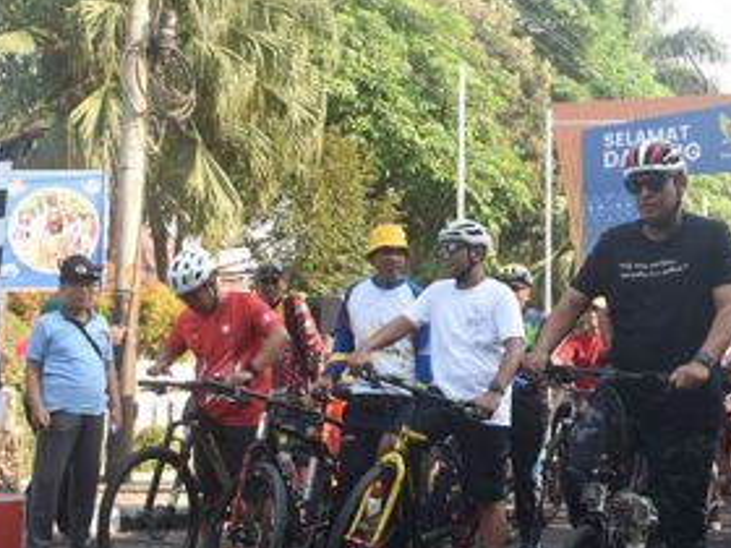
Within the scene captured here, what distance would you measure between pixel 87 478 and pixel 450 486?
2.41m

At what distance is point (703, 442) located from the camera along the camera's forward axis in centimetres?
523

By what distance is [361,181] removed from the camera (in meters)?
22.6

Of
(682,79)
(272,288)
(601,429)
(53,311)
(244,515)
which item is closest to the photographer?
(601,429)

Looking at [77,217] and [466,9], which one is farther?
[466,9]

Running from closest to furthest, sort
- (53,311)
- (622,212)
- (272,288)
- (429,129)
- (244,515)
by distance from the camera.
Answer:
(244,515), (53,311), (272,288), (622,212), (429,129)

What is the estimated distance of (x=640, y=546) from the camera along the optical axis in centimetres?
523

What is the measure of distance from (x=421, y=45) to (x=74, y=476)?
23.3 metres

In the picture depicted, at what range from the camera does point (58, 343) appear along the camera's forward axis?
8.46 meters

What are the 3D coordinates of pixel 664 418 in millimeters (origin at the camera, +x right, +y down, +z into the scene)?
(1096, 532, 5245)

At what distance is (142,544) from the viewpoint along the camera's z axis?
24.1 feet

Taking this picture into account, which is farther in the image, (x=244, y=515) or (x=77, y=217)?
(x=77, y=217)

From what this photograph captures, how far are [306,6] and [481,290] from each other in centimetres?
1541

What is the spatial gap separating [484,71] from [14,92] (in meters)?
16.4

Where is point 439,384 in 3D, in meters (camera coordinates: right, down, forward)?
(0.37, 0.54, 7.08)

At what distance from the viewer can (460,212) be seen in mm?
28890

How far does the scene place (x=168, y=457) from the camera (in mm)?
7237

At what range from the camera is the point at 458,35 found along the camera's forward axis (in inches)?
1293

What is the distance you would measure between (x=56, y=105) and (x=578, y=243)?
25.1 ft

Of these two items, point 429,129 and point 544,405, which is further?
point 429,129

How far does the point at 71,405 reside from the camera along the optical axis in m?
8.37

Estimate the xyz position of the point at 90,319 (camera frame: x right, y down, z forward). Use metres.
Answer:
(-1.60, 0.27, 8.65)

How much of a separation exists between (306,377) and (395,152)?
65.4 ft
